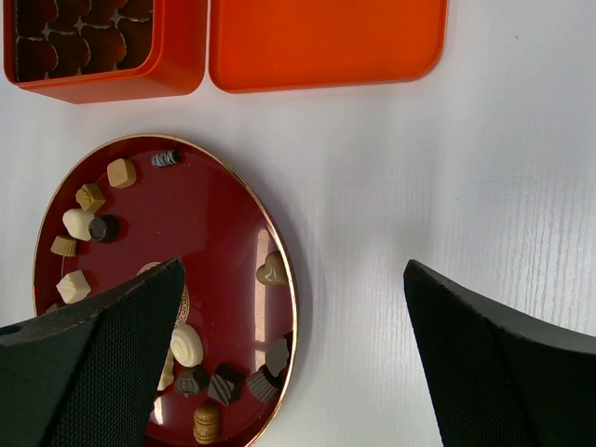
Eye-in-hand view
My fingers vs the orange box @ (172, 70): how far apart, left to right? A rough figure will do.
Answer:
left by 100 mm
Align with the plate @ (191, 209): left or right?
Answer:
left
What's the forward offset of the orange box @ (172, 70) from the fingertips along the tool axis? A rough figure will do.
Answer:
198 mm
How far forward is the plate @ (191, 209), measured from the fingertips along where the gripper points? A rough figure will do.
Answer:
136 mm
